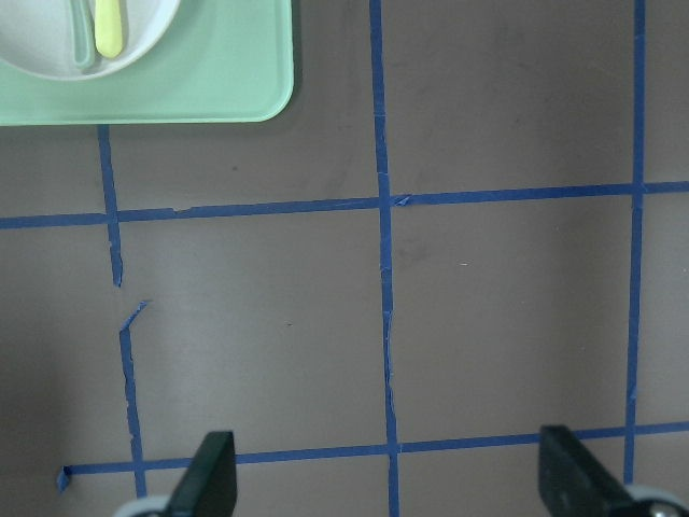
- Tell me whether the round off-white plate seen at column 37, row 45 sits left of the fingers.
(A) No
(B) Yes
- B
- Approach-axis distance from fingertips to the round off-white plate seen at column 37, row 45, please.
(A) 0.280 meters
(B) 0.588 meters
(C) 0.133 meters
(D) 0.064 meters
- A
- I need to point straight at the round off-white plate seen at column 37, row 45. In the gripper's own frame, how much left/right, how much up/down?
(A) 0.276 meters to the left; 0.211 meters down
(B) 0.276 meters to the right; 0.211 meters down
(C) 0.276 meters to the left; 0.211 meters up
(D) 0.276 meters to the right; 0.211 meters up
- C
